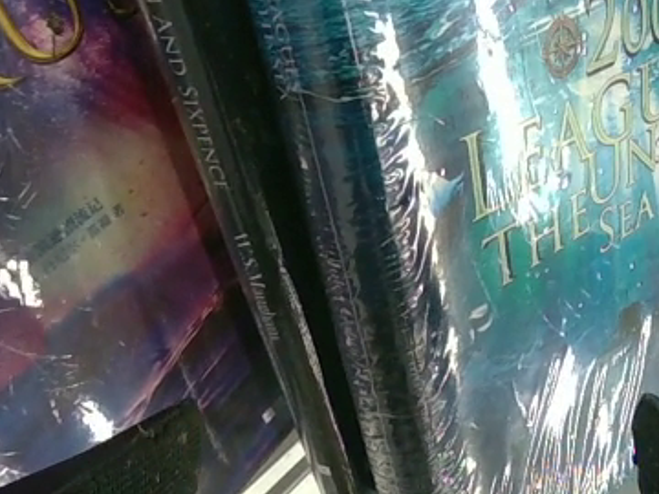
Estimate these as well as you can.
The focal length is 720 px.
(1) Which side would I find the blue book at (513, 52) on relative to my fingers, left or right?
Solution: The answer is right.
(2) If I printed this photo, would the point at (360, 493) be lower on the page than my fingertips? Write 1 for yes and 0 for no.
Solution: 1.
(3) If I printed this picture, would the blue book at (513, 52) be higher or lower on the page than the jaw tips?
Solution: In the picture, the blue book at (513, 52) appears higher than the jaw tips.
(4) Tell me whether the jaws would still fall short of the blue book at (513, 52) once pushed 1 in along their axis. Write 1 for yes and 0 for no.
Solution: 1
